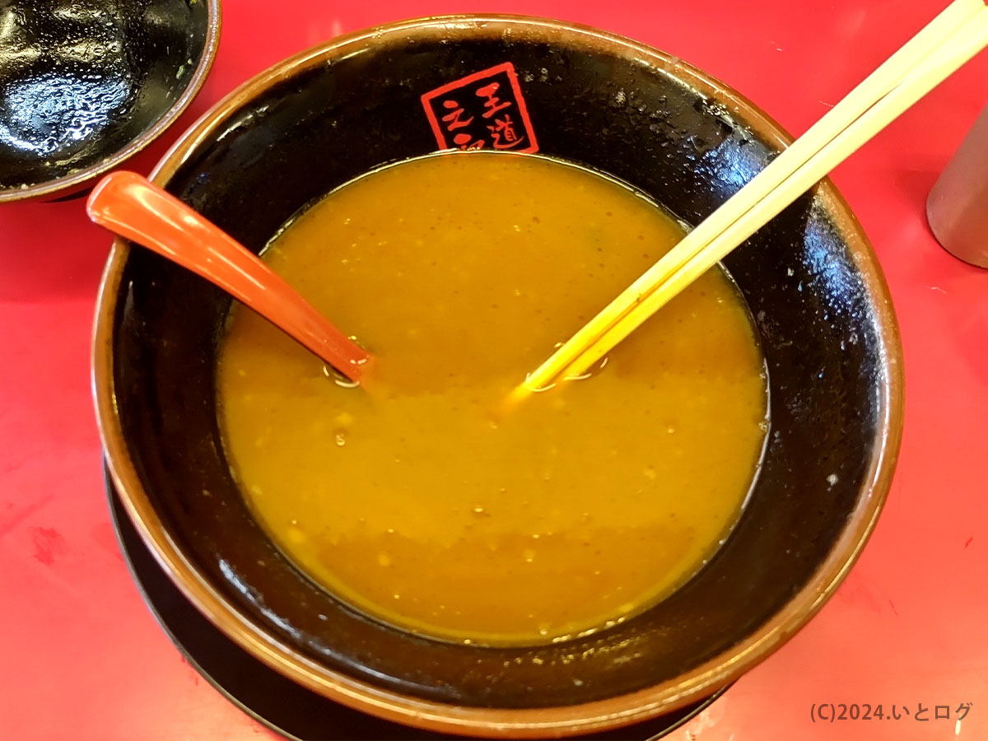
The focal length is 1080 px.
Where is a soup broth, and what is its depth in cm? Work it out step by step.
Location: (446, 381)
Opposite edges: (229, 330), (751, 476)
Span in pixels = √((751 − 229)² + (476 − 330)²) = 542 px
Actual span ≈ 15.6 cm
Depth = focal length × actual span ÷ span in pixels = 1080 × 15.6 ÷ 542 = 31.1 cm
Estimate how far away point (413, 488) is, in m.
0.300
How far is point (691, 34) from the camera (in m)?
0.393
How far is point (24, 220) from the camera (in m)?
0.345
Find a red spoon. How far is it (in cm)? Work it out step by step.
Location: (218, 263)
Opposite edges: (100, 181), (369, 365)
Span in pixels = √((369 − 100)² + (365 − 181)²) = 326 px
Actual span ≈ 8.2 cm
Depth = focal length × actual span ÷ span in pixels = 1080 × 8.2 ÷ 326 = 27.2 cm
